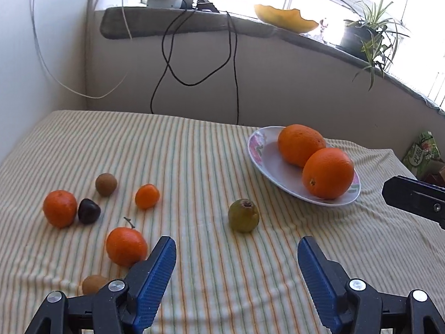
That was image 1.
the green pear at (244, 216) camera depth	224 millimetres
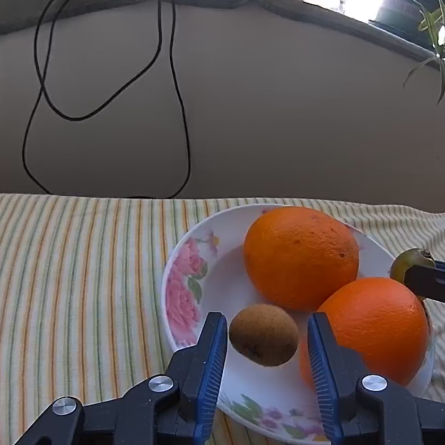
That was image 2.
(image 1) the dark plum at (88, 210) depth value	191 millimetres
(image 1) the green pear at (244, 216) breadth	31 millimetres
